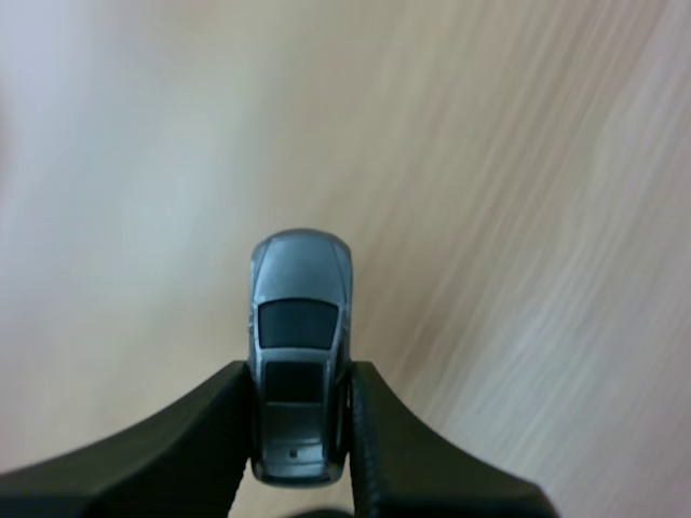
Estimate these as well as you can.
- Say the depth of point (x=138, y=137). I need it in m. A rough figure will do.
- 0.18 metres
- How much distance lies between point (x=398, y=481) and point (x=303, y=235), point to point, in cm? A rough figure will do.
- 6 centimetres
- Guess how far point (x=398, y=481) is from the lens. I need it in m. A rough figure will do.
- 0.05 metres
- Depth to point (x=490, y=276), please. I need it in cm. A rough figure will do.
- 16 centimetres
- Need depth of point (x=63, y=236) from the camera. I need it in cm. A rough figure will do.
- 18 centimetres
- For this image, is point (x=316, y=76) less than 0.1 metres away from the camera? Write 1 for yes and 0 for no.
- 0
